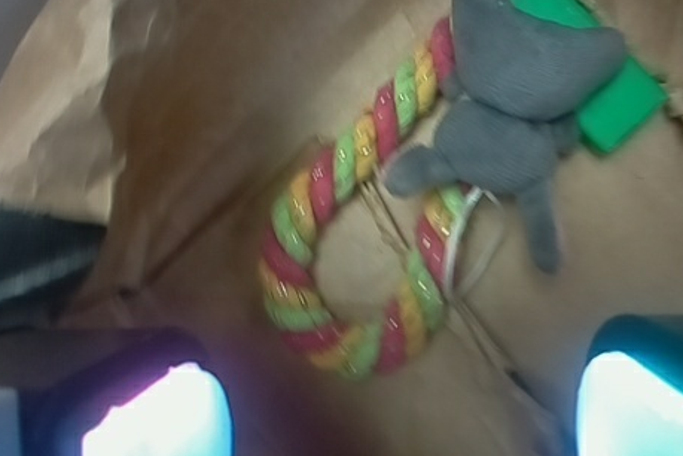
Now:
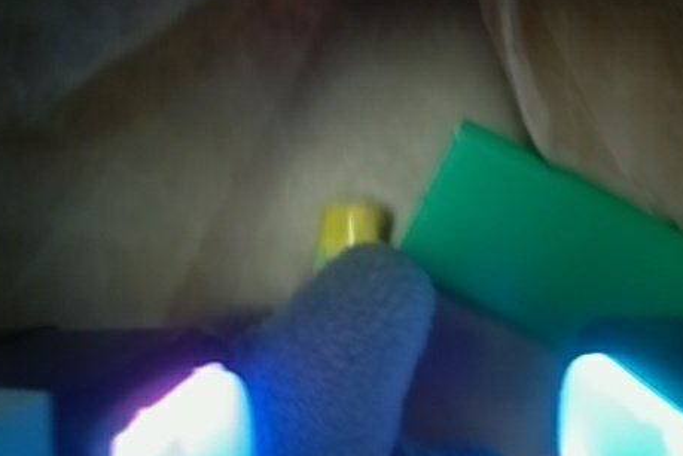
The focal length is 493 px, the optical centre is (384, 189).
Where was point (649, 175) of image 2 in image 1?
[634, 39]
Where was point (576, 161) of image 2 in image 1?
[594, 7]
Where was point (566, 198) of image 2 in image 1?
[581, 21]
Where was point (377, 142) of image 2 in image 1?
out of view
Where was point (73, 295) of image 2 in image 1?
out of view
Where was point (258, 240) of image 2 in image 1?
out of view
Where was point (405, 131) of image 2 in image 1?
out of view
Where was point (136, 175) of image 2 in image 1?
out of view
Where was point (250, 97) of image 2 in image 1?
out of view
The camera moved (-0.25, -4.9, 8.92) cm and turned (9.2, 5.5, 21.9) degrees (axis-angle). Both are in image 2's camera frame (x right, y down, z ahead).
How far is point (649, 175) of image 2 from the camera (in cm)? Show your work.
Same point in image 1: (634, 39)
Lens distortion: too large to triangulate
Depth by eye ~ 9.9 cm
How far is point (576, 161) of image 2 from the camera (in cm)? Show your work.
Same point in image 1: (594, 7)
Lens distortion: small
Without the rotation = (594, 7) rotated by (-9.2, -5.5, -21.9) degrees = (471, 44)
Disparity in y = 44 - 161 = -117 px
Pixels from centre = 44 - 189 = -145 px
Depth = (focal length * move down - pixels from centre * move ahead) / disparity = (493 * (-4.9) - (-145) * 8.92) / (-117) = (-2415.7 - (-1293.4)) / (-117) = -1122.3 / (-117) = 9.6 cm
